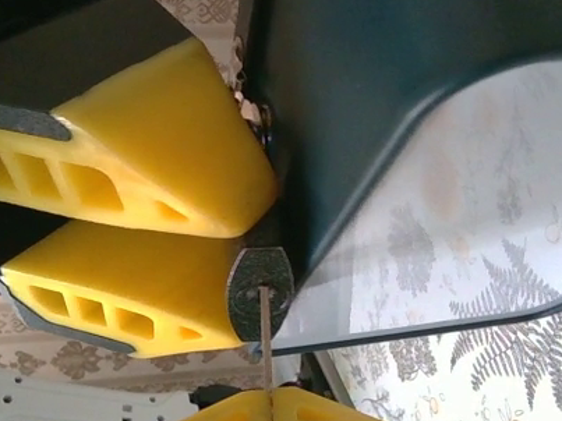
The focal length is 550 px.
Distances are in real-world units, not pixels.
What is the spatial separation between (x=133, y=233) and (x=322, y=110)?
6.6cm

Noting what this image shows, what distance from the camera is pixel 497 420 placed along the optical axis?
0.861 feet

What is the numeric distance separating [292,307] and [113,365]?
766 mm

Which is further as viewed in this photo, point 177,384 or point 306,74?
point 177,384

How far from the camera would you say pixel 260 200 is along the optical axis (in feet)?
0.342

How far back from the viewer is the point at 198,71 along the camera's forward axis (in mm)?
106

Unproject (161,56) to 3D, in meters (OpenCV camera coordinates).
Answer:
(-0.023, -0.030, 0.104)

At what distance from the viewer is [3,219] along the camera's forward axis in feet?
0.460

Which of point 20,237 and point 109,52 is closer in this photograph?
point 109,52

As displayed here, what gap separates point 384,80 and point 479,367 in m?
0.241

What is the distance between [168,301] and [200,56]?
54 millimetres

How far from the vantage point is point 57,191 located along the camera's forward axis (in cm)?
10.7

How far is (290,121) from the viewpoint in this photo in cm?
11.0

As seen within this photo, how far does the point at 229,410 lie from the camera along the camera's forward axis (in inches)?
3.24

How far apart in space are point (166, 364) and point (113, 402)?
1.313ft

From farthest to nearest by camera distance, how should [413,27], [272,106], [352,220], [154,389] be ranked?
[154,389], [272,106], [352,220], [413,27]

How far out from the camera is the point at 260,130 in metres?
0.126

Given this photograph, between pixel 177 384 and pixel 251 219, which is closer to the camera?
pixel 251 219

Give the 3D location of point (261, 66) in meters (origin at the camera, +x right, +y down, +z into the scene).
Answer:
(-0.005, -0.034, 0.128)

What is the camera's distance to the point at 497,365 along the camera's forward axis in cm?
26.0

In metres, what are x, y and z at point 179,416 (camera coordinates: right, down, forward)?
(-0.088, 0.178, 0.468)

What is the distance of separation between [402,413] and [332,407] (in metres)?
0.316

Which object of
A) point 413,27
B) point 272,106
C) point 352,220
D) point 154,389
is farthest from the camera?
point 154,389
